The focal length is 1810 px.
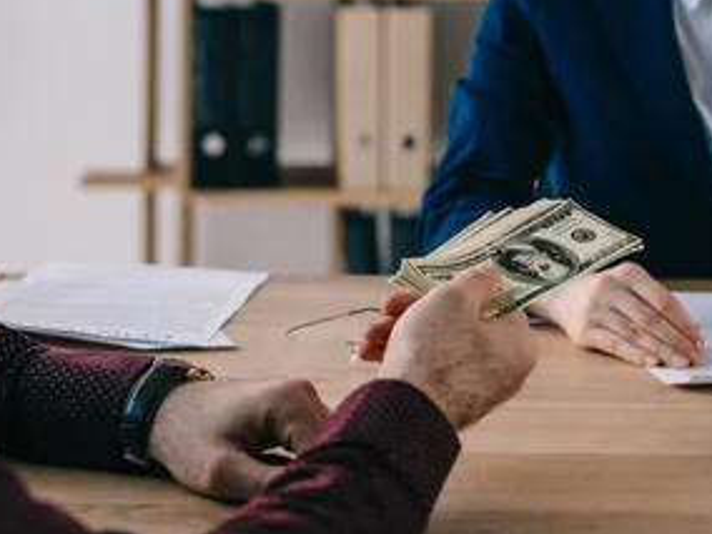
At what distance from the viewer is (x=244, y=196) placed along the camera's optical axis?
11.6 ft

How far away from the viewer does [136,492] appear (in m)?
1.22

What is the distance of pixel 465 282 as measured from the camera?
1.24 m

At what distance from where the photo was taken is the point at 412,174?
355cm

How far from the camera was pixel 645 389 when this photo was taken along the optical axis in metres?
1.47

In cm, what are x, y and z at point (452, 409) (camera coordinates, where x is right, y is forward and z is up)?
(6, 114, -9)

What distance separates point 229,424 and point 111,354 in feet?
0.57

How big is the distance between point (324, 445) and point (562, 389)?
46cm

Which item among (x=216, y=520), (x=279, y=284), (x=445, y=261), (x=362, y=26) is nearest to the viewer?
(x=216, y=520)

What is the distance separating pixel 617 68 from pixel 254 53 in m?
1.53

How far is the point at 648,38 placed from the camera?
6.66 feet

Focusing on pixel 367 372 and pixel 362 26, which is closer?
pixel 367 372

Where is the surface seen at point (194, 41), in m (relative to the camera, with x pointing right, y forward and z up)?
(-0.31, 3.47, 0.43)

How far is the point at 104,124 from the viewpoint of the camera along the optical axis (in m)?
3.87

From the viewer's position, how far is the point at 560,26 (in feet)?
6.74

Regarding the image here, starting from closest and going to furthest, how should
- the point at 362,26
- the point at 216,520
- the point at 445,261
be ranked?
the point at 216,520 < the point at 445,261 < the point at 362,26

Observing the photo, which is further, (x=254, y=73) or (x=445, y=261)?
(x=254, y=73)

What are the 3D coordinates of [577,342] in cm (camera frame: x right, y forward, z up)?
(20, 162, -7)

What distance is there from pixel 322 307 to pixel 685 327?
1.22 feet

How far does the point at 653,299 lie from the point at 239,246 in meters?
2.42

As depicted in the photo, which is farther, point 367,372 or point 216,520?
point 367,372

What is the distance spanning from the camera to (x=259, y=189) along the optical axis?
3.57 metres

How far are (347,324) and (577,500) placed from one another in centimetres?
52
